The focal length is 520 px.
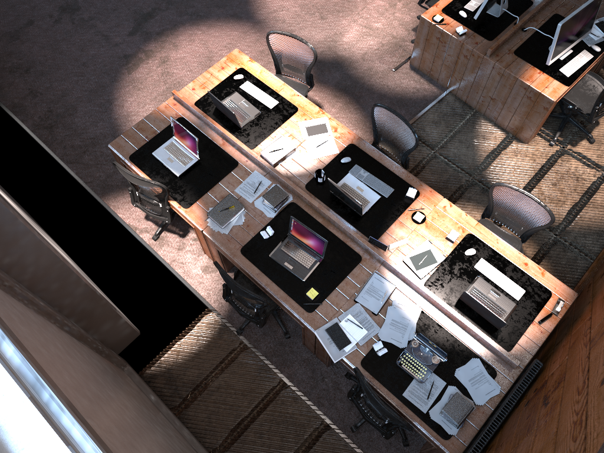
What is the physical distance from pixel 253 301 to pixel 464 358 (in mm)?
1745

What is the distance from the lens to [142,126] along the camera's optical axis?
5175 mm

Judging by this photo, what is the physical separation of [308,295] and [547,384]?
187cm

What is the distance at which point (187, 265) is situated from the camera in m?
5.29

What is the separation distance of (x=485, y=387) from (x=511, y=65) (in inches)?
133

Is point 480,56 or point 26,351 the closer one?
point 26,351

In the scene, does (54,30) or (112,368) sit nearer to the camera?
(112,368)

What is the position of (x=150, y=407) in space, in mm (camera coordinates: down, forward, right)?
(1441, 4157, -1207)

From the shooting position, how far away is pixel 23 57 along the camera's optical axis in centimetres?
660

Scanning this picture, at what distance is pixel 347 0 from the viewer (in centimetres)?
701

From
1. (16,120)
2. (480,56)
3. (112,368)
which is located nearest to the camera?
(112,368)

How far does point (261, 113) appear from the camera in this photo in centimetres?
522

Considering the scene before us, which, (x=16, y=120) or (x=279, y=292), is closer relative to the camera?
(x=279, y=292)

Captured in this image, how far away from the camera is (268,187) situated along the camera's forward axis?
484cm

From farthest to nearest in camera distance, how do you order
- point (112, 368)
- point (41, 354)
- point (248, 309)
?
1. point (248, 309)
2. point (112, 368)
3. point (41, 354)

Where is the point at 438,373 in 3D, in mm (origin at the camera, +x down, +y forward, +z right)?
(1142, 4059, 1060)

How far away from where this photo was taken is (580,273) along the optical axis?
5.23 metres

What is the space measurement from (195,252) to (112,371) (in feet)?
5.35

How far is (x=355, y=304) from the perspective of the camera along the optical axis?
432 centimetres

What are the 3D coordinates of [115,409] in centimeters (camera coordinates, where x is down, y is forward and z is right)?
(98, 281, -100)

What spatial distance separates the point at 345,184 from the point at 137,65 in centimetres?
341

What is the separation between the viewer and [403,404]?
3.96 metres

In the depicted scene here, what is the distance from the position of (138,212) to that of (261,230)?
5.52 ft
